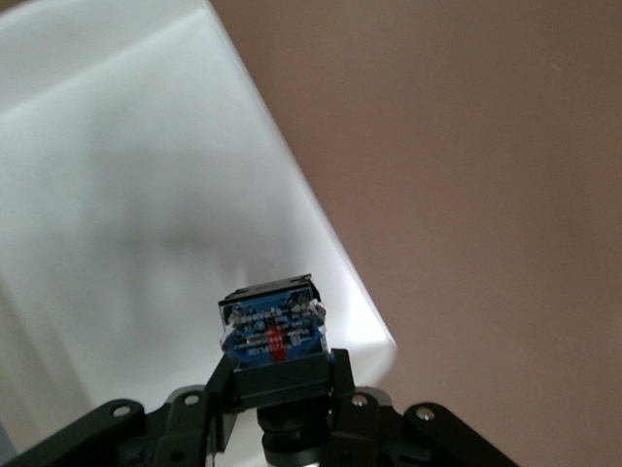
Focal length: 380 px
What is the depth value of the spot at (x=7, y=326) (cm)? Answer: Estimated at 24.1 cm.
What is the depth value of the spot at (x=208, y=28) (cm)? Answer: Estimated at 25.3 cm.
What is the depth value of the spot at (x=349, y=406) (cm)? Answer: Estimated at 11.4 cm.
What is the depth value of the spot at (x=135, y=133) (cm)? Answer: Estimated at 25.1 cm.
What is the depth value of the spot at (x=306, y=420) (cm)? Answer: Estimated at 13.5 cm.
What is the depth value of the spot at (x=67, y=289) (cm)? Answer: Estimated at 24.7 cm.
